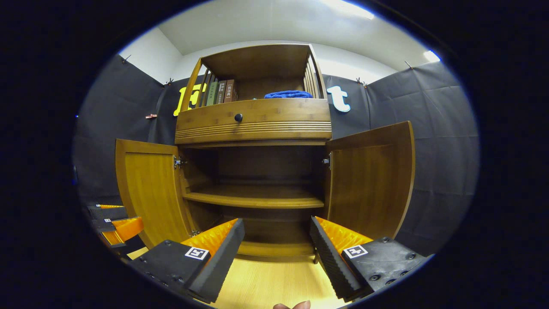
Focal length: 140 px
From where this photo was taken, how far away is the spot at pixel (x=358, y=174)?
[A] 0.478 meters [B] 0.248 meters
[B]

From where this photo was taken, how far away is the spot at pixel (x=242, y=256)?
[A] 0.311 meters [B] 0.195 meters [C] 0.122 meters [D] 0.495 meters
[D]

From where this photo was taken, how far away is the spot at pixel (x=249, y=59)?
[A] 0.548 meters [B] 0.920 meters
[A]

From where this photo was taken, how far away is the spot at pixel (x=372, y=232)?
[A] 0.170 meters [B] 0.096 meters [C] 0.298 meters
[A]

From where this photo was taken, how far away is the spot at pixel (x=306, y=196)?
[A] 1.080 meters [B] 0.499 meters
[B]

